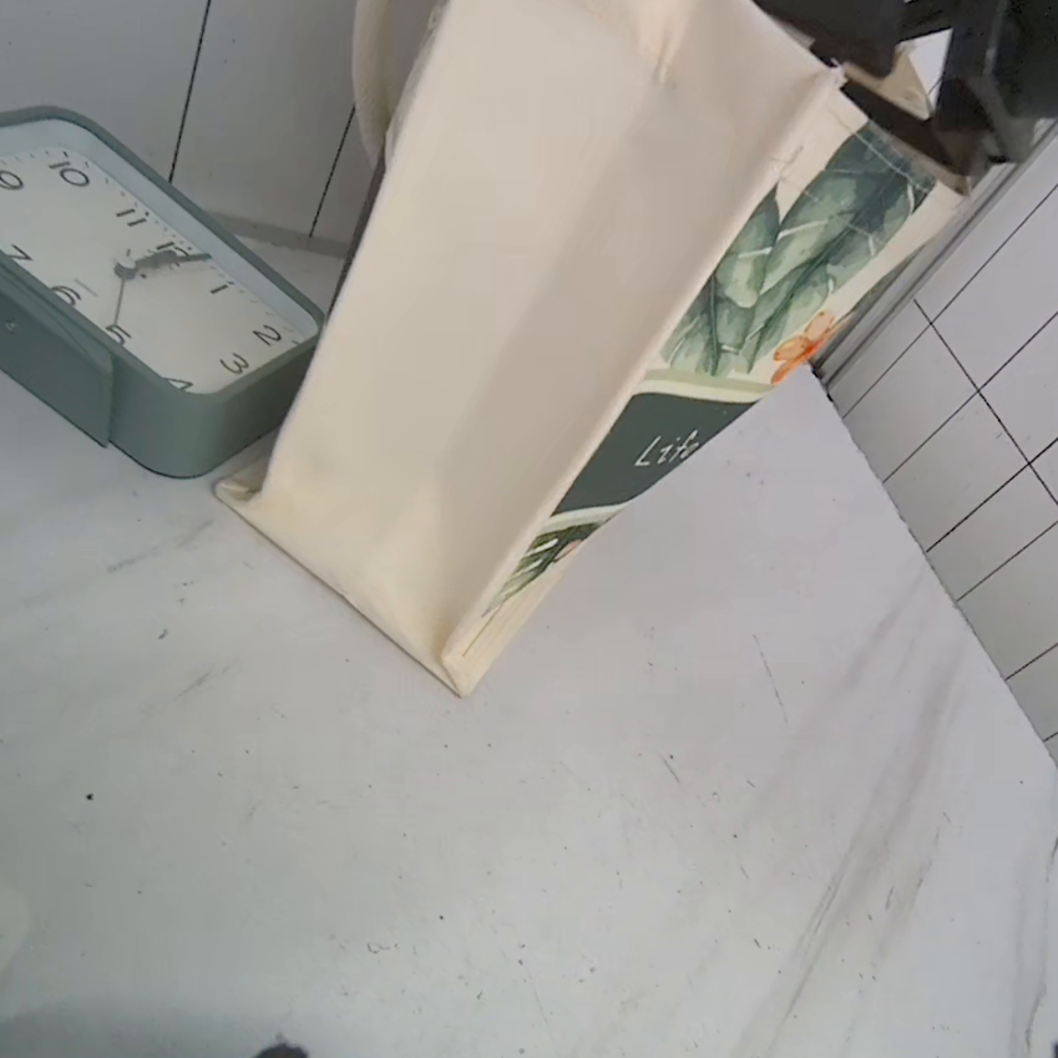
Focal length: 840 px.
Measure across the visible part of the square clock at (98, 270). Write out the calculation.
Real size ≈ 10.8 cm
Edge pixels: (16, 378), (166, 182)
Apparent size = √((166 − 16)² + (378 − 182)²) = 247 px
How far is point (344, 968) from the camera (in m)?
0.28
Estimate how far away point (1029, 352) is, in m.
0.72
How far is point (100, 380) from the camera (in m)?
0.32
